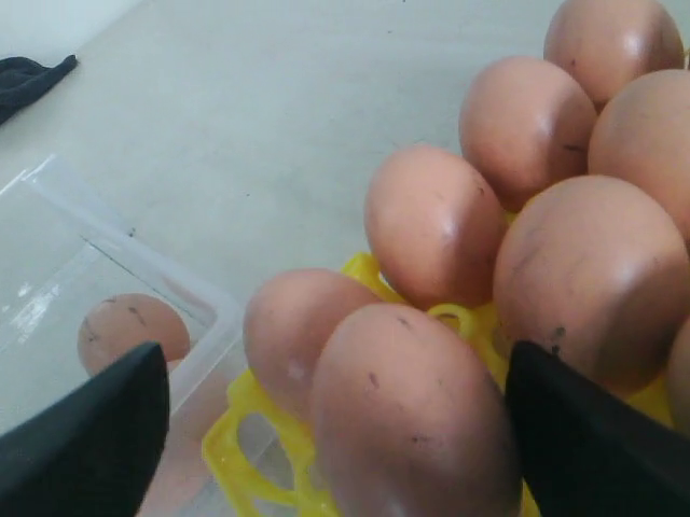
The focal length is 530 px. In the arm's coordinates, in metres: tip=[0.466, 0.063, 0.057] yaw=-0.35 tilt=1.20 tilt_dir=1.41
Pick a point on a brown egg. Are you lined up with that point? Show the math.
Brown egg: at (415, 415)
Spot straight below the gripper: (437, 490)
Offset right in the picture ~ 0.021 m (measured in the arm's xy plane; from this camera angle, the point appears left of the landing spot)
Offset up in the picture ~ -0.020 m (measured in the arm's xy plane; from this camera angle, the point appears above the landing spot)
Picture right, in the arm's axes = (cos(yaw), sin(yaw)) = (cos(-0.35), sin(-0.35)) = (0.939, -0.343)
Picture up, in the arm's axes = (-sin(yaw), cos(yaw)) = (0.343, 0.939)
Move = offset right * picture right + offset up * picture up = 0.021 * (0.939, -0.343) + (-0.020) * (0.343, 0.939) = (0.013, -0.026) m
Target = tip + move = (0.466, 0.063) + (0.013, -0.026) = (0.479, 0.037) m
Length of the move = sqrt(0.013**2 + (-0.026)**2) = 0.029 m
Lined up (within 0.02 m)? 0.029 >= 0.02, so no
